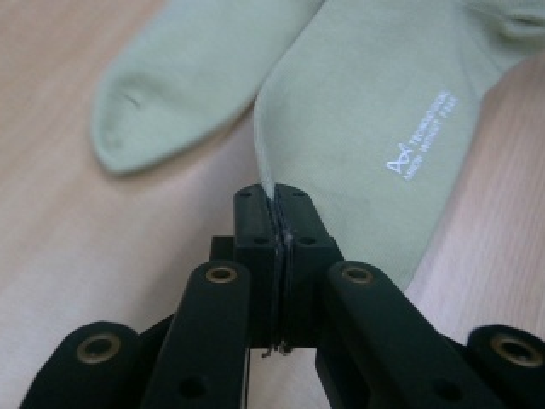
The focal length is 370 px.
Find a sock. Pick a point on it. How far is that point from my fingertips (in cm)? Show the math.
Where the fingertips would meet: at (264, 229), depth: about 11.4 cm
Sock: at (377, 84), depth: about 16.0 cm
Forward = object depth - fingertip depth = 16.0 - 11.4 = 4.6 cm
Right of the fingertips: about 5.3 cm
Down from the fingertips: about -6.0 cm
Total distance = sqrt(forward^2 + right^2 + down^2) = sqrt(4.6^2 + 5.3^2 + (-6.0)^2) = 9.2 cm
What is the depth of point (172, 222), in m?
0.16
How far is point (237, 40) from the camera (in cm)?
19.7
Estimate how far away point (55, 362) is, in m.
0.06
